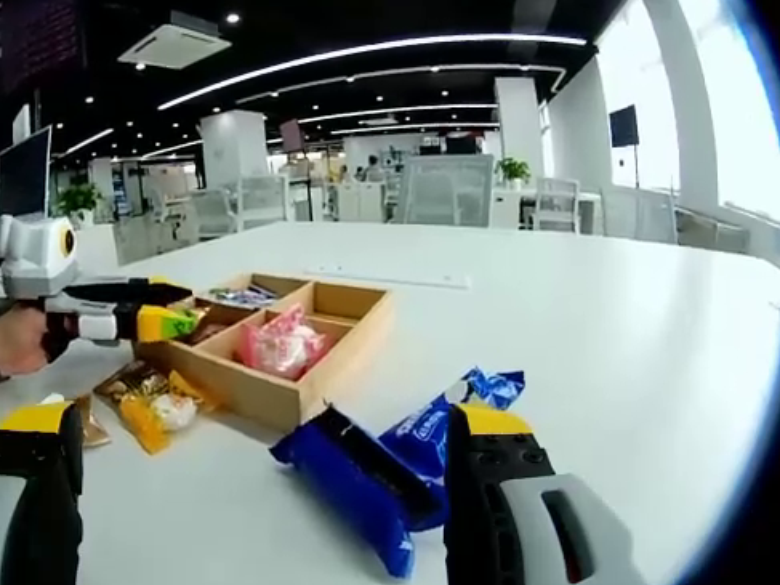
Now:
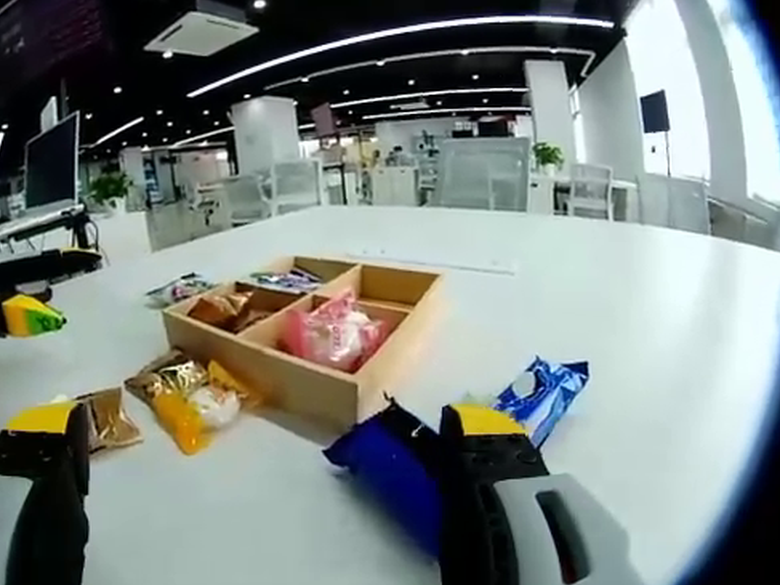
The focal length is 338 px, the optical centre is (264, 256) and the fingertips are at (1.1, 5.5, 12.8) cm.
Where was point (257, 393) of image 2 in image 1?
[211, 399]
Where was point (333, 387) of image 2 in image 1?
[279, 393]
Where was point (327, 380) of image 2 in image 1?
[273, 388]
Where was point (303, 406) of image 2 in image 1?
[252, 410]
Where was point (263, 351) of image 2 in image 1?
[217, 362]
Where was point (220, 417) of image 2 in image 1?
[178, 420]
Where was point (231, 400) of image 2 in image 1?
[188, 405]
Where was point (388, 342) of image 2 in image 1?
[330, 353]
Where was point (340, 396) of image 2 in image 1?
[284, 402]
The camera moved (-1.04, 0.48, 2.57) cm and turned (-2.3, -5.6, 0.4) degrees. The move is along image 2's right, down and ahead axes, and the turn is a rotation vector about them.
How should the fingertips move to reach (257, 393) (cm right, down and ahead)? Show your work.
Match in image 1: (211, 399)
Lens distortion: too large to triangulate
Depth ≈ 22.6 cm
Right of the camera ≈ -0.5 cm
Down from the camera ≈ 9.7 cm
From the fingertips = (right, down, depth) − fingertips = (-0.5, 9.7, 22.6) − (1.1, 5.5, 12.8) = (-1.6, 4.2, 9.8) cm
Between the fingers? no
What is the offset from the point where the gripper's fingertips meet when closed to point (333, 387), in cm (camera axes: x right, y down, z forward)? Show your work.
Match in image 1: (279, 393)
Lens distortion: too large to triangulate
Depth ≈ 18.3 cm
Right of the camera ≈ 4.0 cm
Down from the camera ≈ 7.6 cm
From the fingertips = (right, down, depth) − fingertips = (4.0, 7.6, 18.3) − (1.1, 5.5, 12.8) = (2.9, 2.1, 5.5) cm
Between the fingers? no
